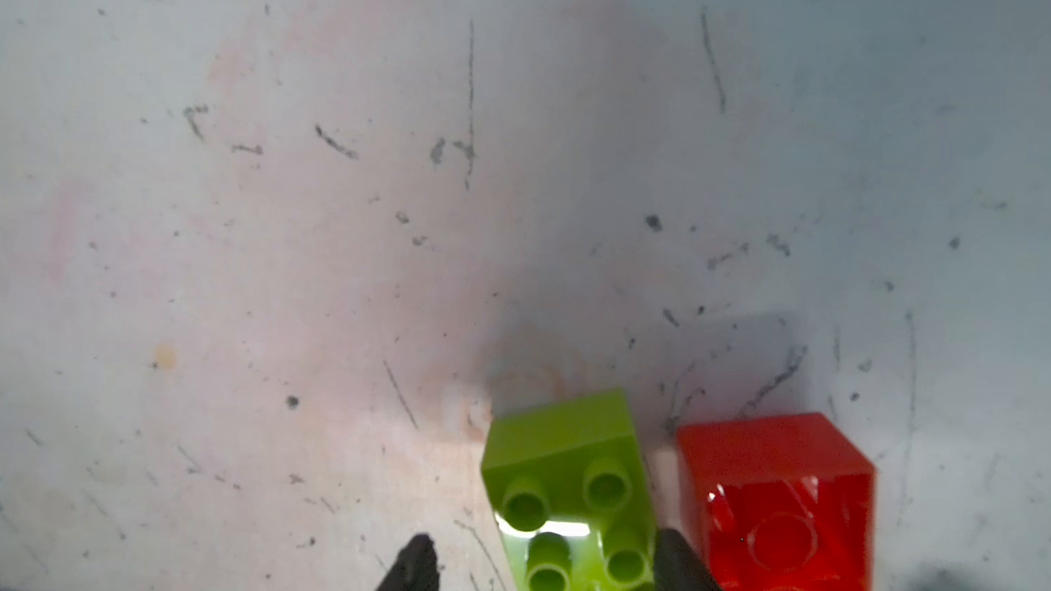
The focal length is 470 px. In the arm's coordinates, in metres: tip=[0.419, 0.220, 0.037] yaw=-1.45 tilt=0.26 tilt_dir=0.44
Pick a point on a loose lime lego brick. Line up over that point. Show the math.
Loose lime lego brick: pixel (570, 525)
Where the gripper would land: (536, 551)
Gap right in the image ~ 0.007 m
Gap up in the image ~ 0.005 m
Image right, in the arm's axes = (cos(yaw), sin(yaw)) = (cos(-1.45), sin(-1.45)) = (0.121, -0.993)
Image up, in the arm's axes = (-sin(yaw), cos(yaw)) = (0.993, 0.121)
Move = gap right * image right + gap up * image up = 0.007 * (0.121, -0.993) + 0.005 * (0.993, 0.121) = (0.006, -0.006) m
Target = tip + move = (0.419, 0.220) + (0.006, -0.006) = (0.425, 0.214) m
Distance to move = sqrt(0.006**2 + (-0.006)**2) = 0.008 m
Already lined up (within 0.02 m)? 0.008 < 0.02, so yes
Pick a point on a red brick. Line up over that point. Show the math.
Red brick: pixel (783, 503)
Where the gripper would land: (536, 551)
Gap right in the image ~ 0.048 m
Gap up in the image ~ 0.012 m
Image right, in the arm's axes = (cos(yaw), sin(yaw)) = (cos(-1.45), sin(-1.45)) = (0.121, -0.993)
Image up, in the arm's axes = (-sin(yaw), cos(yaw)) = (0.993, 0.121)
Move = gap right * image right + gap up * image up = 0.048 * (0.121, -0.993) + 0.012 * (0.993, 0.121) = (0.018, -0.046) m
Target = tip + move = (0.419, 0.220) + (0.018, -0.046) = (0.437, 0.174) m
Distance to move = sqrt(0.018**2 + (-0.046)**2) = 0.049 m
Already lined up (within 0.02 m)? 0.049 >= 0.02, so no
